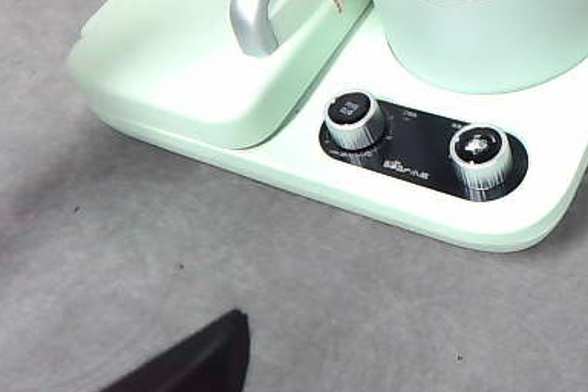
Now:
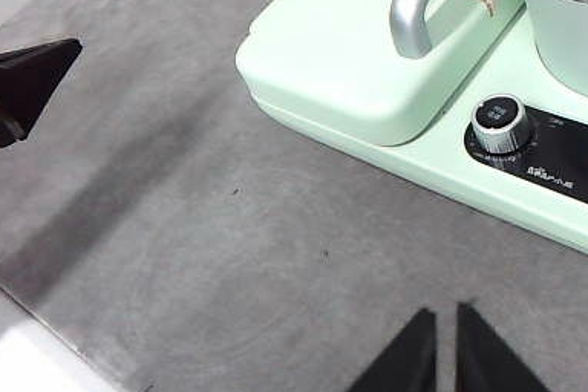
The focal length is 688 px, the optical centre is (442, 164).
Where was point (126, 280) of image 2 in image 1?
out of view
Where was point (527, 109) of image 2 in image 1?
[380, 103]
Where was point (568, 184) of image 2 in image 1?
[424, 175]
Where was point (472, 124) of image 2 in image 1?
[325, 122]
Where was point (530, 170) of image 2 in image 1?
[386, 164]
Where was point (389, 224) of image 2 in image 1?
[248, 230]
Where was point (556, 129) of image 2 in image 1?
[410, 121]
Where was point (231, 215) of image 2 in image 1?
[74, 234]
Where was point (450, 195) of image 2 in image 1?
[309, 195]
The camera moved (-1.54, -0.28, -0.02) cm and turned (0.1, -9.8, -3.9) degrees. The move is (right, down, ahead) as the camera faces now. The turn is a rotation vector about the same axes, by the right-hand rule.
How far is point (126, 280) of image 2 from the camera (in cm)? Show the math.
Match in image 1: out of view, so can't triangulate
Depth ~ 52.0 cm
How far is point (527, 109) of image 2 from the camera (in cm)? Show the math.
Match in image 1: (380, 103)
Lens distortion: small
Corrected for the turn = (380, 103) rotated by (-0.1, 9.8, 3.9) degrees = (502, 104)
Shift in x = 502 - 527 = -25 px
Pixels from centre = 502 - 442 = 60 px
Depth = (focal length * move right - pixels from centre * move ahead) / shift = (688 * (-1.54) - 60 * (-0.02)) / (-25) = (-1059.52 - (-1.2)) / (-25) = -1058.32 / (-25) = 42.3 cm
